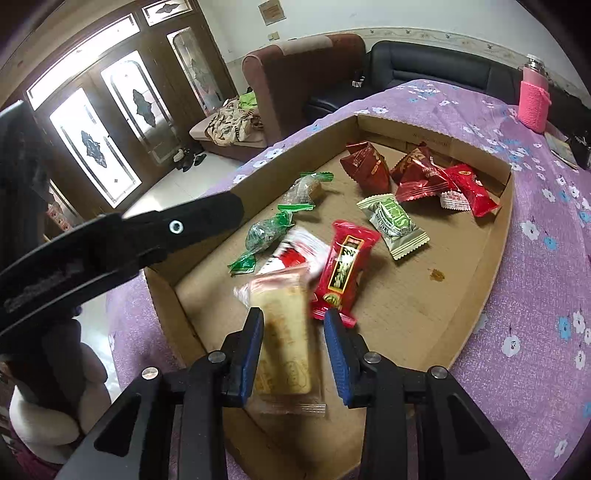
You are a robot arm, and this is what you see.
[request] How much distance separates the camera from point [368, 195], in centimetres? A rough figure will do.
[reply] About 20 centimetres.
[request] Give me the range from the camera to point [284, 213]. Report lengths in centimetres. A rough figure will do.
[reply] I'd estimate 19 centimetres.
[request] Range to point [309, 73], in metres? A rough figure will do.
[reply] That's 1.02 metres.
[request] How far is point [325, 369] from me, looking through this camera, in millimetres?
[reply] About 123 millimetres.
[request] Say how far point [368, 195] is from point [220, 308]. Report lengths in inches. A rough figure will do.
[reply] Estimated: 6 inches.
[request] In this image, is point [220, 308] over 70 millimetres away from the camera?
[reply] Yes
